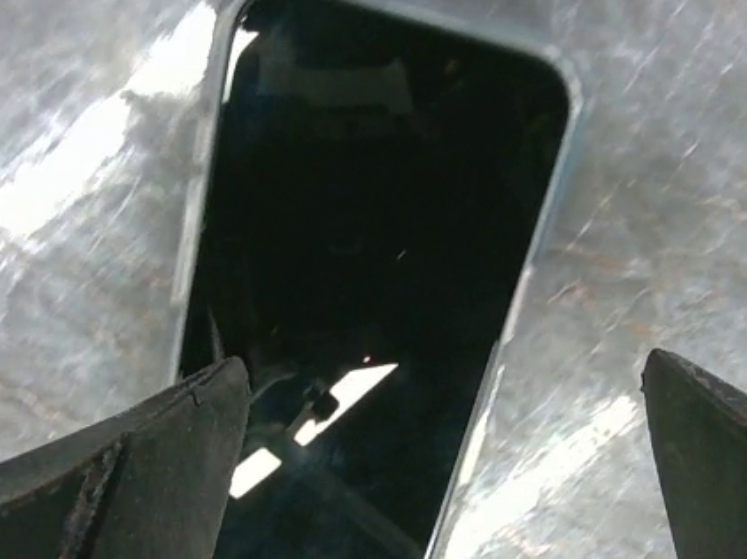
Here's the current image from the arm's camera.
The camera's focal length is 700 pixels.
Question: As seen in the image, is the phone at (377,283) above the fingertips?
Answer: Yes.

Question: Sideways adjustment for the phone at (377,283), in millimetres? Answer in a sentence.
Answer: The side-to-side move that centers the gripper on the phone at (377,283) is 15 mm to the left.

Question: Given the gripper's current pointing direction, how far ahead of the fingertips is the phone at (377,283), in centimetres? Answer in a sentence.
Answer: Ignoring sideways offset, the phone at (377,283) is ahead of the fingertips along the tool axis by 1.9 cm.

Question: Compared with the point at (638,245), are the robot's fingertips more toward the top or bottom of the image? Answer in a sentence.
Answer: The robot's fingertips are nearer the bottom of the image than the point at (638,245).

